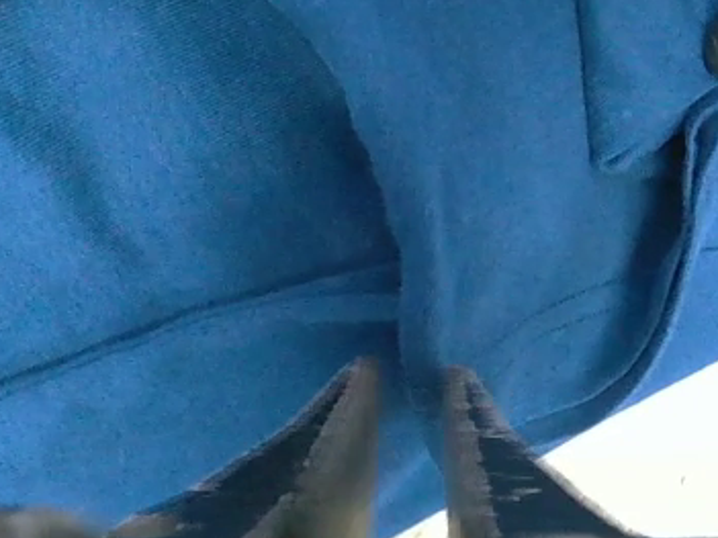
the blue cloth at pixel [201, 99] left/right of gripper - Left.
the blue cloth at pixel [201, 99] camera depth - 146mm.
